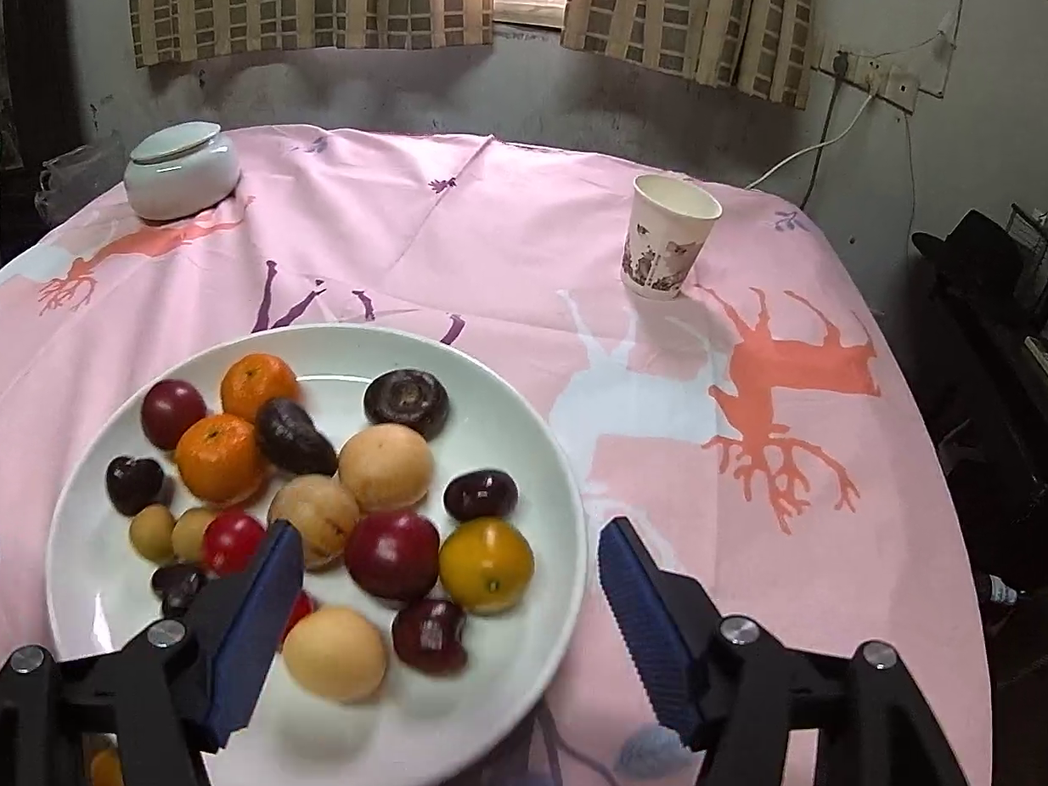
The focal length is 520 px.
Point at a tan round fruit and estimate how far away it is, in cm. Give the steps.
Position in the image: (383, 461)
Edges: (339, 472), (432, 461)
Span in pixels = sqrt((432 - 339)^2 + (472 - 461)^2) = 94 px
Actual span: about 4.3 cm
Depth = focal length * actual span / span in pixels = 520 * 4.3 / 94 = 23.8 cm
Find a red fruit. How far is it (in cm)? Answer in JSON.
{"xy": [232, 538], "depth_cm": 19.5}
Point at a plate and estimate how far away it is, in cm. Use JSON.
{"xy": [307, 753], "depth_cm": 16.3}
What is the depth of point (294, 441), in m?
0.23
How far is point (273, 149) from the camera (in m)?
0.61
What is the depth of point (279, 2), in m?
0.84
